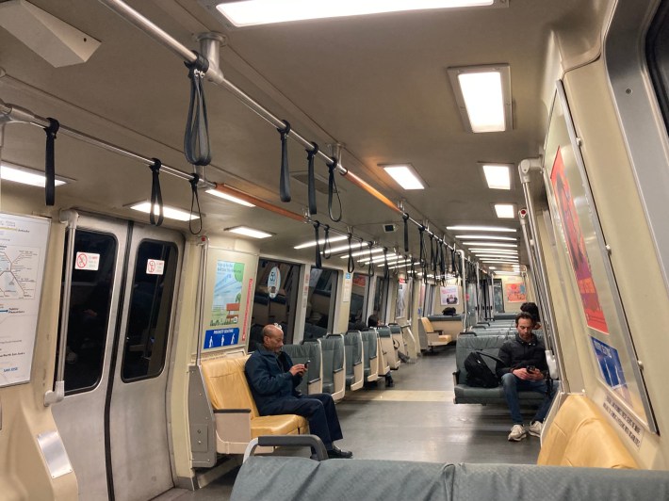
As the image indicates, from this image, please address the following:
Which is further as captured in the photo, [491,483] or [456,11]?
[456,11]

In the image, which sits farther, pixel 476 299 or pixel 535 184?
pixel 476 299

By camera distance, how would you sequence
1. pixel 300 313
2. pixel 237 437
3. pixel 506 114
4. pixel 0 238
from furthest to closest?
1. pixel 300 313
2. pixel 237 437
3. pixel 0 238
4. pixel 506 114

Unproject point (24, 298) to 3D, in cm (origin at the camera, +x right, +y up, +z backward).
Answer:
(-230, -36, -362)

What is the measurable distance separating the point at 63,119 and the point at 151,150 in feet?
2.07

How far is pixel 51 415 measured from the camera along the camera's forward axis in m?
3.80

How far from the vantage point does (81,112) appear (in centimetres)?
262

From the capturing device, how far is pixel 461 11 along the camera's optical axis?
188 cm

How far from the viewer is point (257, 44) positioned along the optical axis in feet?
7.02

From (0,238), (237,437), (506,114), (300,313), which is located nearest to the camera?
(506,114)

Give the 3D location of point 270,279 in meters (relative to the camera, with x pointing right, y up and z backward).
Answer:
(-1.03, -0.47, -7.91)

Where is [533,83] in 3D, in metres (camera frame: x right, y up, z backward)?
(1.03, 0.86, -2.51)

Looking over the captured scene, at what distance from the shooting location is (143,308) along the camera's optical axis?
512 cm

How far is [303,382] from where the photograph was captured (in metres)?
6.81

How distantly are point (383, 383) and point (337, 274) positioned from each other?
99.2 inches

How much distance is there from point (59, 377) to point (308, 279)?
5098 millimetres

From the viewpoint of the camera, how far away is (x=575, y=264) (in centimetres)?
249

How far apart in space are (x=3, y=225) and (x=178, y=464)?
2984 millimetres

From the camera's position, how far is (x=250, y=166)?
147 inches

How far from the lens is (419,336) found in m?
15.5

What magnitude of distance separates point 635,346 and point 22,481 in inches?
159

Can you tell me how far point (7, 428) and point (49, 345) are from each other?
25.1 inches

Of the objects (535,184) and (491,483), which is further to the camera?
(535,184)
